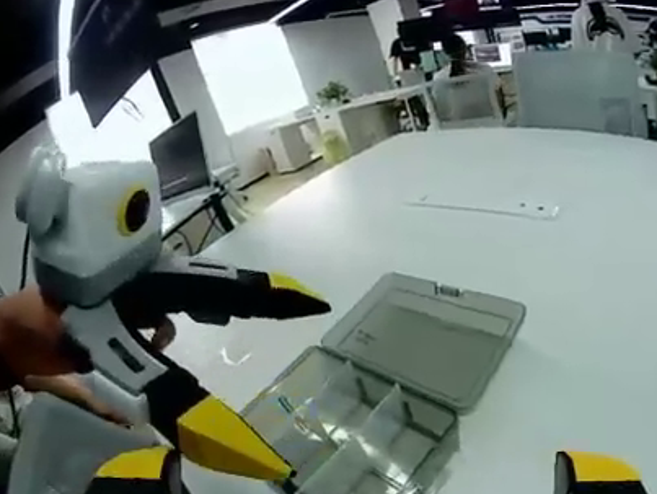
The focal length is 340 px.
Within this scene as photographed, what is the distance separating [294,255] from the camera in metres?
0.63

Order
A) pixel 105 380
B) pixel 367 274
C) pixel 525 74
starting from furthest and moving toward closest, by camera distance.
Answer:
1. pixel 525 74
2. pixel 367 274
3. pixel 105 380

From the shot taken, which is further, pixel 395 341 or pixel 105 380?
pixel 395 341

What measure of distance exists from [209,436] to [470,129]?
3.961 ft

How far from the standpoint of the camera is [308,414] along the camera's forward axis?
9.98 inches

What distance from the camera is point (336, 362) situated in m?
0.31

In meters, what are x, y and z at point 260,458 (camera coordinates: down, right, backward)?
(0.075, -0.027, -0.105)

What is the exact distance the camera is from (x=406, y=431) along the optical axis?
9.82 inches

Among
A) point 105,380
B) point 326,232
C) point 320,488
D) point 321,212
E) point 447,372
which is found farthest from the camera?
point 321,212

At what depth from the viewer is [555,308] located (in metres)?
0.30

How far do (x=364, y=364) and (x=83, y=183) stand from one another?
246 mm

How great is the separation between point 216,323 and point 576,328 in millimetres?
326

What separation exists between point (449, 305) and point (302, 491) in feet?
0.71

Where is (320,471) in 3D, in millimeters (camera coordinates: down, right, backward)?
(147, -8, -191)

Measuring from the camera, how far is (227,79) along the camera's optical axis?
14.605 feet

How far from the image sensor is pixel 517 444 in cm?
19.8

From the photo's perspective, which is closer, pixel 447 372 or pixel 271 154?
pixel 447 372

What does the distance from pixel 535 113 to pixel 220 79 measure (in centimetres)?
457.1

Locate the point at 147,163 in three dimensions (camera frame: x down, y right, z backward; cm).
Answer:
(-4.9, -9.9, -16.7)

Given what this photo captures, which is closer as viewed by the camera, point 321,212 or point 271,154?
point 321,212

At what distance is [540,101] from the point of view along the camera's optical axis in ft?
3.08

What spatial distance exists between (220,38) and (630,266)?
17.918 feet

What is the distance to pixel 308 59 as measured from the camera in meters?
5.13
